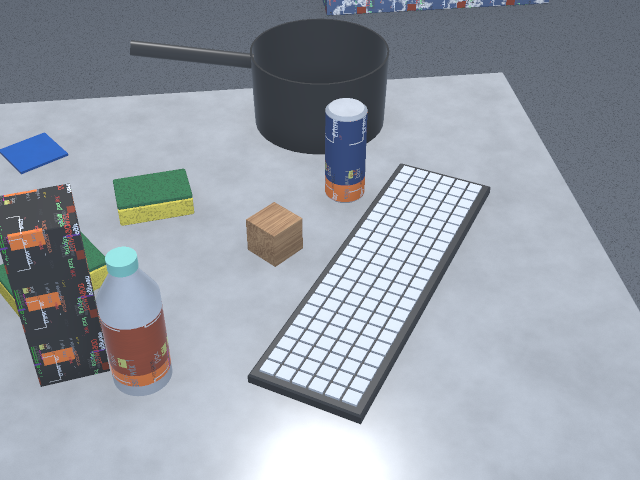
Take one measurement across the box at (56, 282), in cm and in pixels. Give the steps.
Actual size ≈ 7.3 cm
Edge pixels: (13, 292), (89, 276)
Apparent size = √((89 − 13)² + (292 − 276)²) = 78 px
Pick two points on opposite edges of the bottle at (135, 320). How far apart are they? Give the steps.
Actual size ≈ 6.0 cm
Edge pixels: (102, 327), (163, 315)
Apparent size = √((163 − 102)² + (327 − 315)²) = 62 px
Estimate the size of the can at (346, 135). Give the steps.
Actual size ≈ 13.8 cm
Edge pixels: (346, 98), (346, 202)
Apparent size = 202 − 98 = 104 px
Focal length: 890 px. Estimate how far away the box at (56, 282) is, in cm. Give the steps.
Depth = focal length × actual size ÷ apparent size = 890 × 7.3 ÷ 78 = 83.3 cm
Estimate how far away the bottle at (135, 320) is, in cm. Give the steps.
Depth = focal length × actual size ÷ apparent size = 890 × 6.0 ÷ 62 = 86.1 cm
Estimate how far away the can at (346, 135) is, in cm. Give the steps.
Depth = focal length × actual size ÷ apparent size = 890 × 13.8 ÷ 104 = 118.1 cm
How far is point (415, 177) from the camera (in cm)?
120.4
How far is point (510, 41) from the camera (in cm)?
319.6
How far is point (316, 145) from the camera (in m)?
1.267
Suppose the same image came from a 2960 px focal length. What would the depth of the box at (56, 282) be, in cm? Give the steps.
Depth = focal length × actual size ÷ apparent size = 2960 × 7.3 ÷ 78 = 277.0 cm
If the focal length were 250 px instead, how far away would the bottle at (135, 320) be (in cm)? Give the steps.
Depth = focal length × actual size ÷ apparent size = 250 × 6.0 ÷ 62 = 24.2 cm
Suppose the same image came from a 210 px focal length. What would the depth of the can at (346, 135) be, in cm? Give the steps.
Depth = focal length × actual size ÷ apparent size = 210 × 13.8 ÷ 104 = 27.9 cm
